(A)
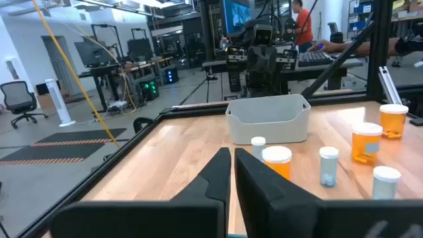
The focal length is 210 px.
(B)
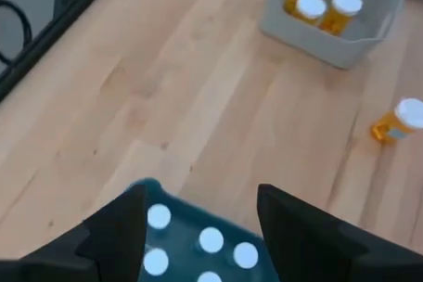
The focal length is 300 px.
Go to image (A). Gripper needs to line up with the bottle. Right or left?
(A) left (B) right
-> B
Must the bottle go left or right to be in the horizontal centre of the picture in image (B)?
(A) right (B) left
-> B
